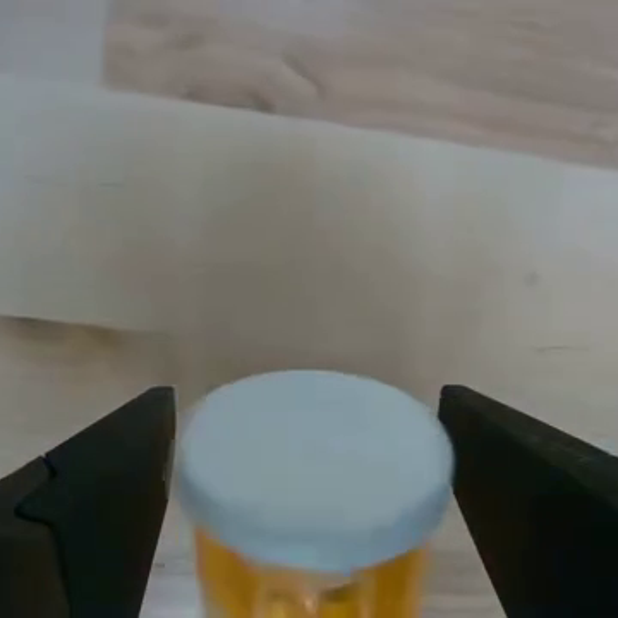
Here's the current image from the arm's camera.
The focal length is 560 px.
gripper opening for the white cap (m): 0.044
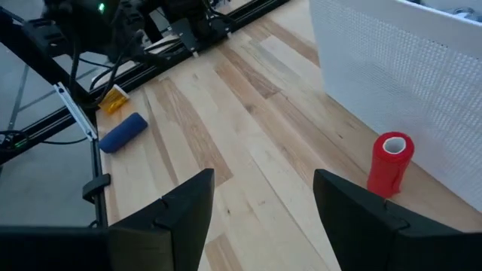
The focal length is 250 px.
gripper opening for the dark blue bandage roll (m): 0.039
